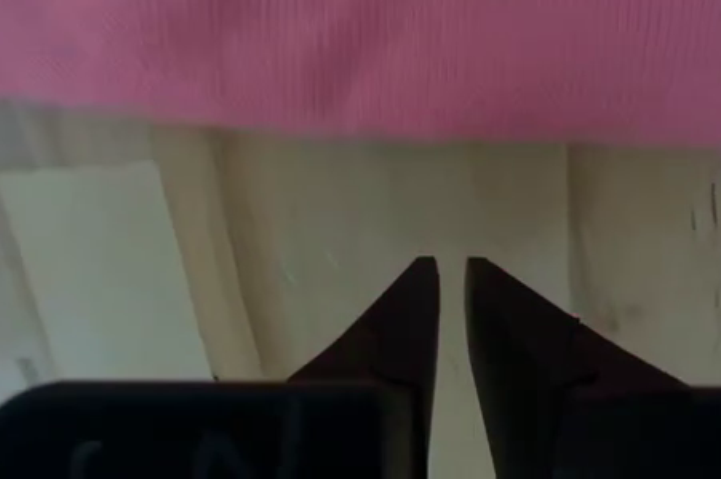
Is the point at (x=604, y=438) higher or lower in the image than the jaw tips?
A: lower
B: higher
A
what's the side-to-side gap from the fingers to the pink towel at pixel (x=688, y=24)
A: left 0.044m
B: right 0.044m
B
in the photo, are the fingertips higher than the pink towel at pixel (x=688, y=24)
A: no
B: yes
A
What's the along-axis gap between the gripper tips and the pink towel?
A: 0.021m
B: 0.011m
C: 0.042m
B
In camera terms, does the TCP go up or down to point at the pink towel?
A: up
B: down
A
